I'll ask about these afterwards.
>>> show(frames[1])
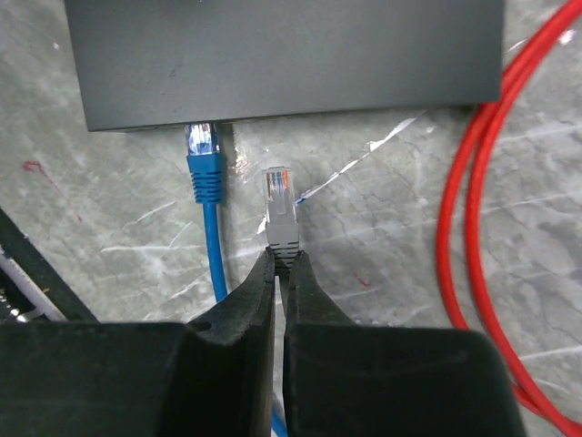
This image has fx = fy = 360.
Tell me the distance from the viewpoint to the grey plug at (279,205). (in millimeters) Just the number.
141
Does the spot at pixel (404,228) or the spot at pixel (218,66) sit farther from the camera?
spot at pixel (404,228)
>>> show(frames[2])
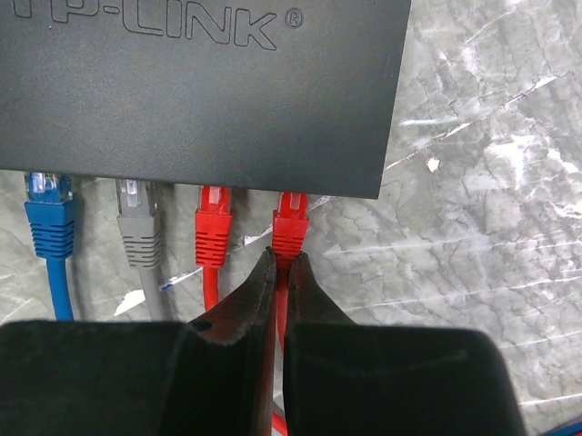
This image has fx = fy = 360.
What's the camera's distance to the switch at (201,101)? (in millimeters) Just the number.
109
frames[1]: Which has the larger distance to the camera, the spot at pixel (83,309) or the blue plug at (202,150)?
spot at pixel (83,309)
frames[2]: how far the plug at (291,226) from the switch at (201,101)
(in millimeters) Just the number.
54
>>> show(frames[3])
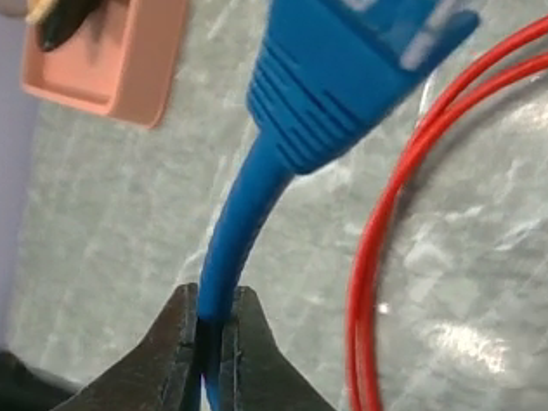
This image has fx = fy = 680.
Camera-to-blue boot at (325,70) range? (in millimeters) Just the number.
81
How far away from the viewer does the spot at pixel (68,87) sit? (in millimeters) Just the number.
609
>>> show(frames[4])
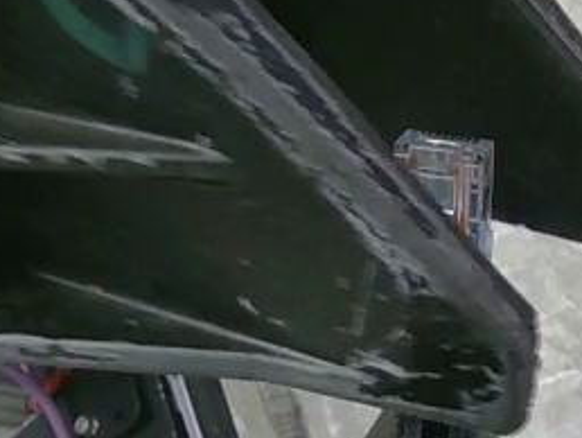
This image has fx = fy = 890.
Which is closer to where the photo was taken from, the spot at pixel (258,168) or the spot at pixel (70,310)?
spot at pixel (258,168)
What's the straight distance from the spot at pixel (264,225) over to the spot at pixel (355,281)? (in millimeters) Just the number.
11
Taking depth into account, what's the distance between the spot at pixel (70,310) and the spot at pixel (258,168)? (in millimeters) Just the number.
36
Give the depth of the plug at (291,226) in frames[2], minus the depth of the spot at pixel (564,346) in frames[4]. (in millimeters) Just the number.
-243
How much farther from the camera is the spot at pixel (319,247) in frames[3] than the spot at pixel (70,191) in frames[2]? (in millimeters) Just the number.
232
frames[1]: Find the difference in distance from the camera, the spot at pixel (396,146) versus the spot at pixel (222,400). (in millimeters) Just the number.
102
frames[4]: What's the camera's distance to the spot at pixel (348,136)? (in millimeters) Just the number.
85
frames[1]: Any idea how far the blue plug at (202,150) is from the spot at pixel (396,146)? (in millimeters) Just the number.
84
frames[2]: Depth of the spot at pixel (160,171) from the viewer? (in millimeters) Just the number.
113
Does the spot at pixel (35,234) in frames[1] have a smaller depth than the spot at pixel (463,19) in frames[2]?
Nope.
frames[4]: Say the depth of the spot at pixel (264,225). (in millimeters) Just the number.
94
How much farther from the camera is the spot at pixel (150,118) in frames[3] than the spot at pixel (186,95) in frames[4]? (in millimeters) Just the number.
407
